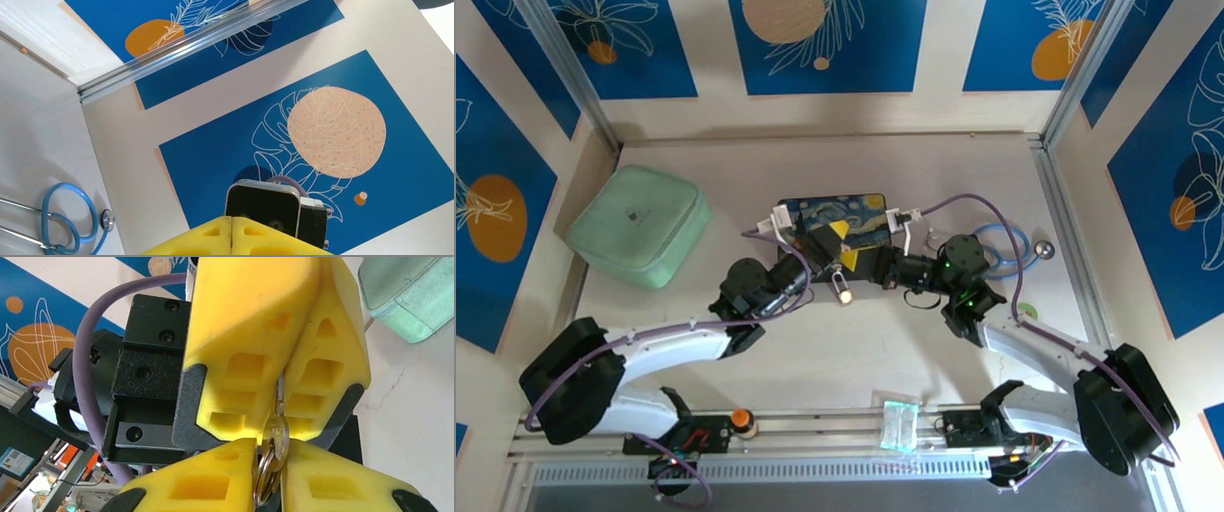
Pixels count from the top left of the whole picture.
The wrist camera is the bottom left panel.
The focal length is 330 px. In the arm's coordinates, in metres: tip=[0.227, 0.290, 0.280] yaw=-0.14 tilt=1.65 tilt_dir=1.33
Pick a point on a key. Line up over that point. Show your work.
Key: pixel (277, 436)
Spot straight below the gripper: (269, 453)
Gap right in the image ≈ 0.013 m
Gap up in the image ≈ -0.010 m, after correcting for the viewing angle (in raw pixels, the point is above the landing spot)
Image right, in the arm's axes = (cos(yaw), sin(yaw)) = (cos(-0.14), sin(-0.14)) = (0.990, -0.140)
Image up, in the arm's axes = (-sin(yaw), cos(yaw)) = (0.140, 0.990)
Move = gap right × image right + gap up × image up = 0.013 × (0.990, -0.140) + (-0.010) × (0.140, 0.990) = (0.011, -0.012) m
Goal = tip + move = (0.227, 0.290) + (0.011, -0.012) = (0.238, 0.278) m
Length of the move = √(0.011² + (-0.012)²) = 0.016 m
Lined up before the move (within 0.02 m)? 0.016 < 0.02, so yes
